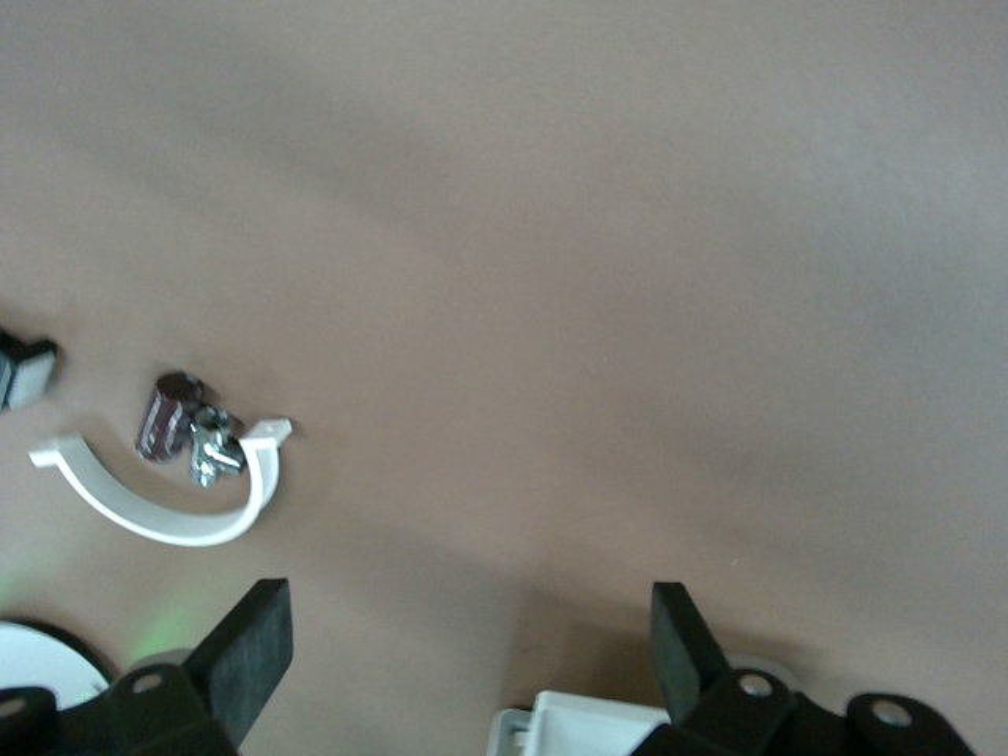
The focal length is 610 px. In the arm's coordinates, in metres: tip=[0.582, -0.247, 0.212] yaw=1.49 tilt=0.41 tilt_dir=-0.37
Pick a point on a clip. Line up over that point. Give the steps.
Clip: at (148, 511)
Spot straight below the gripper: (534, 316)
Offset right in the image ≈ -0.299 m
Offset up in the image ≈ -0.167 m
Image right, in the arm's axes = (cos(yaw), sin(yaw)) = (cos(1.49), sin(1.49)) = (0.081, 0.997)
Image up, in the arm's axes = (-sin(yaw), cos(yaw)) = (-0.997, 0.081)
Move = offset right × image right + offset up × image up = -0.299 × (0.081, 0.997) + (-0.167) × (-0.997, 0.081) = (0.142, -0.312) m
Target = tip + move = (0.582, -0.247) + (0.142, -0.312) = (0.724, -0.559) m
Distance to move = √(0.142² + (-0.312)²) = 0.343 m
Lined up already (within 0.02 m)? 0.343 ≥ 0.02, so no
